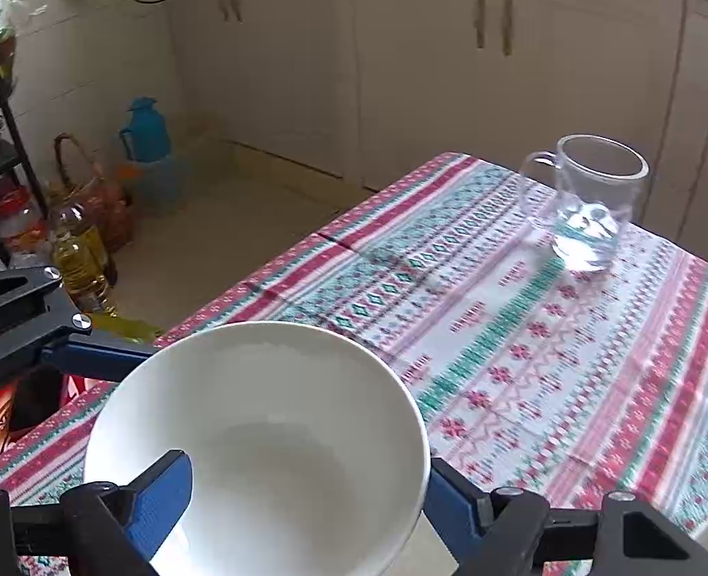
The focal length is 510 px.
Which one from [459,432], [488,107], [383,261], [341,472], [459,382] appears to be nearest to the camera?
[341,472]

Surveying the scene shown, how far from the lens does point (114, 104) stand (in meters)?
1.523

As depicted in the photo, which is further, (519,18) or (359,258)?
(519,18)

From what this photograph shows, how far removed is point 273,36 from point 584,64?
0.860 meters

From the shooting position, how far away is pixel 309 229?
4.766ft

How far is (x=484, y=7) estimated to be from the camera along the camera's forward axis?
2.920ft

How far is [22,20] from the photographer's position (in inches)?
34.87

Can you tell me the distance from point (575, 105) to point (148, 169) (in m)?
1.220

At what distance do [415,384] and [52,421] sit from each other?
0.263m

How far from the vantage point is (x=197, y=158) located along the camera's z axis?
1.626m

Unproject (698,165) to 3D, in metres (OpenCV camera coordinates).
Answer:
(0.629, -0.240, 0.761)

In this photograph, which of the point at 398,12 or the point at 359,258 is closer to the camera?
the point at 359,258

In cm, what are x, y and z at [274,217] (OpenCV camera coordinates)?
(-23.8, -21.6, 152.4)

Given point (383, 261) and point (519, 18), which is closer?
point (383, 261)

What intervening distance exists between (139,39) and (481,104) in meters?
1.182

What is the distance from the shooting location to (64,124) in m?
1.418

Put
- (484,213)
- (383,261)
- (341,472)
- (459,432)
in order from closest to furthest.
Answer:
(341,472), (459,432), (383,261), (484,213)

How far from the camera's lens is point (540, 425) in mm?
299

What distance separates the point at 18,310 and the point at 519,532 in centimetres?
17.3

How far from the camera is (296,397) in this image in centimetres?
16.5

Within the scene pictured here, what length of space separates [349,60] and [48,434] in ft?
3.724

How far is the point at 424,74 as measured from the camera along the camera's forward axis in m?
1.080

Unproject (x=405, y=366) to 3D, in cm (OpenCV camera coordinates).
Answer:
(3.5, 5.3, 34.2)
